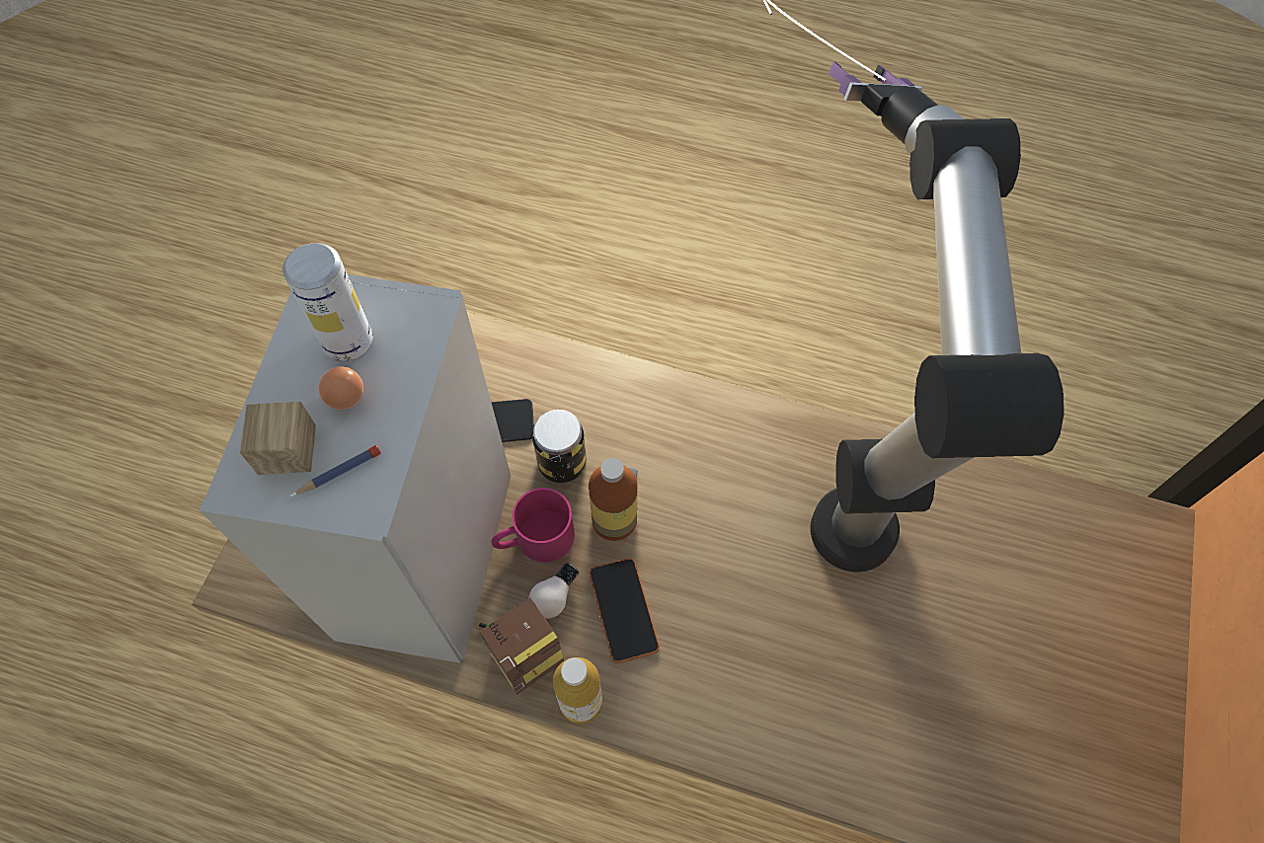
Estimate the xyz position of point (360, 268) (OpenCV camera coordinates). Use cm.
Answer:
(-73.5, -41.4, 258.5)

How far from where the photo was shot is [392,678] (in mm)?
2067

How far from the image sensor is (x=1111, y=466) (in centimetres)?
230.5

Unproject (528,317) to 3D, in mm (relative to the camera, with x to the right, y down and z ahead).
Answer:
(-272, -274, 2510)

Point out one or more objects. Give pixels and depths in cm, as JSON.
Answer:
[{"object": "block", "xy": [277, 437], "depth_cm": 88.7}, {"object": "bottle", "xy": [613, 499], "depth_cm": 127.3}]

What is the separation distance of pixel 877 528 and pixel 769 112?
74.90 inches

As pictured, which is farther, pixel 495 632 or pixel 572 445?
pixel 572 445

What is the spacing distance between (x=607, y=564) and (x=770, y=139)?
5.999ft

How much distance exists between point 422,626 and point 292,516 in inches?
12.07

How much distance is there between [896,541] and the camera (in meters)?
1.35

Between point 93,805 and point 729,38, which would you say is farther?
point 729,38

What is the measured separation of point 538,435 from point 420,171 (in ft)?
5.43

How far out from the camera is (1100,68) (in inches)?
115.88

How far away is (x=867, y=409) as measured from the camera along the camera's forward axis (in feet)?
7.81

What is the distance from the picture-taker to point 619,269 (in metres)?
2.58

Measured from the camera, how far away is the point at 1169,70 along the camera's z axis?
2.94m

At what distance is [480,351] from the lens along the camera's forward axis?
154.2 centimetres

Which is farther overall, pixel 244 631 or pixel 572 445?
pixel 244 631
